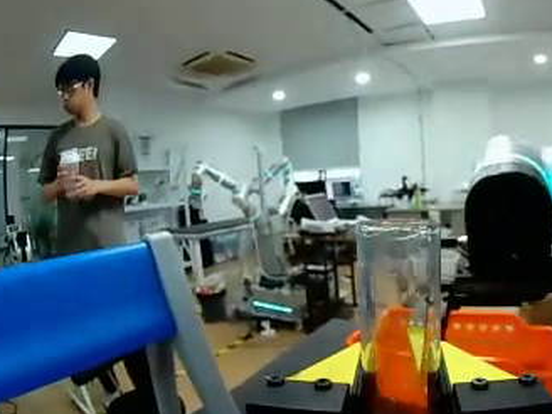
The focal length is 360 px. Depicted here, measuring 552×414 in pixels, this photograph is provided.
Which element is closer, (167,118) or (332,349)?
(332,349)

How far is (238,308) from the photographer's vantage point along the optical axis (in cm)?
295.3

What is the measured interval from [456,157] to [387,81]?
1.48 meters

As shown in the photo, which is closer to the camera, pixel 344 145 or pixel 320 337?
pixel 320 337

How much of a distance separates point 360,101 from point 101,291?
5792mm

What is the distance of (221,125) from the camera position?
18.514 feet

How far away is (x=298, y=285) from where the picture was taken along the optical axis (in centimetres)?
273.2

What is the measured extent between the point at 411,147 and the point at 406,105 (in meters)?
0.67

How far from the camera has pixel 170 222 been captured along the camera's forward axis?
4.87 meters

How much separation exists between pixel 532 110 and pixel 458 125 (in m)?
1.12

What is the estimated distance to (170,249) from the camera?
0.26 m

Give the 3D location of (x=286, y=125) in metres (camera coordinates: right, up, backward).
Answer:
(0.156, 1.464, -6.409)

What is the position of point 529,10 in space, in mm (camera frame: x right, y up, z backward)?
(2099, 1850, -2265)

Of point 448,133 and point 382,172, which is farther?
point 382,172

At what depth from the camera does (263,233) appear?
2964 millimetres

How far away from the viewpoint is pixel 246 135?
6077 mm

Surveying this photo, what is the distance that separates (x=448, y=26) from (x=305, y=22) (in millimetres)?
1413

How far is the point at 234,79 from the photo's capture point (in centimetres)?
469.0

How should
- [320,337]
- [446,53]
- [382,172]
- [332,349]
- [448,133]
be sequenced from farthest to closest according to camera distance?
[382,172] > [448,133] > [446,53] > [320,337] > [332,349]

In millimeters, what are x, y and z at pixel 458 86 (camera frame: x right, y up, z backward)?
(2508, 1777, -4431)

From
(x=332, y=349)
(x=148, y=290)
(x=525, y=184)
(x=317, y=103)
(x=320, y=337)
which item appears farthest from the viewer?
(x=317, y=103)

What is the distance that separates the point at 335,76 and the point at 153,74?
7.832 feet

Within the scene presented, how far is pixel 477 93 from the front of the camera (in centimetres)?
428.2
